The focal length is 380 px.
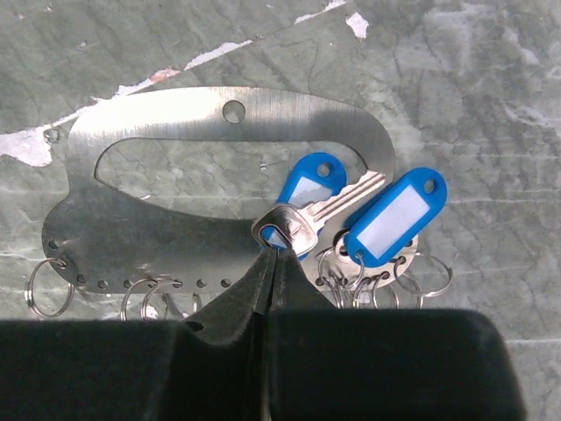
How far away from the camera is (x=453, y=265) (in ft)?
0.545

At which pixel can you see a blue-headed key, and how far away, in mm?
(294, 226), 150 mm

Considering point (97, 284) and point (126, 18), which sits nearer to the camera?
point (126, 18)

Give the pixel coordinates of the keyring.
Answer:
(170, 241)

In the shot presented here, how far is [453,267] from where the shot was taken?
16.6cm

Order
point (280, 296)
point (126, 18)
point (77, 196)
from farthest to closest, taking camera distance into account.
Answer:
1. point (77, 196)
2. point (126, 18)
3. point (280, 296)

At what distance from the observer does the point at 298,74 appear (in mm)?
135

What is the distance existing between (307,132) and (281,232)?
40 millimetres

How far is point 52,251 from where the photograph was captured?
0.508 feet

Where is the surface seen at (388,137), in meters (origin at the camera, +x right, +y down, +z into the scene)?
(0.042, -0.028, 0.144)

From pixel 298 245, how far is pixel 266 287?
0.176ft

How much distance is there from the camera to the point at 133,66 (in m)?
0.131

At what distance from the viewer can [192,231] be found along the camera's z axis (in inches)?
6.06

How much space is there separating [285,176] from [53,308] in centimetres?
11.4

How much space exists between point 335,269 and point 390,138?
0.191ft

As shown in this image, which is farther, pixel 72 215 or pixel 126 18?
pixel 72 215

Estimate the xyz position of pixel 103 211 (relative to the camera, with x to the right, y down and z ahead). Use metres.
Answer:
(-0.068, 0.000, 0.150)

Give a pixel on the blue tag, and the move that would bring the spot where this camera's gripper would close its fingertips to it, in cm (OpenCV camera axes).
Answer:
(396, 215), offset (4.6, -1.6, -0.2)

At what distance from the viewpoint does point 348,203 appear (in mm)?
148

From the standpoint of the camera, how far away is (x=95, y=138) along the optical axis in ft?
0.458
